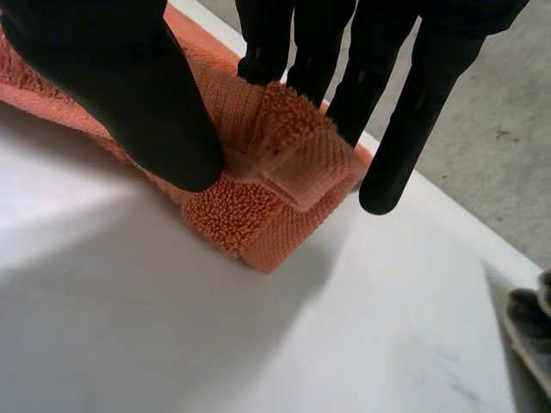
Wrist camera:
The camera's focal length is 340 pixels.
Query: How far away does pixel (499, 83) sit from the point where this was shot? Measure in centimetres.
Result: approx. 43.3 centimetres
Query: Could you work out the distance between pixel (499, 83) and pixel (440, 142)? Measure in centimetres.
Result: approx. 9.9 centimetres
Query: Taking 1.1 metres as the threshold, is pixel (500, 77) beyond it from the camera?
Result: no
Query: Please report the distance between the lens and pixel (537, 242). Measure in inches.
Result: approx. 18.3 inches
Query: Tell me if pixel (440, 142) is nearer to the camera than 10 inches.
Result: no
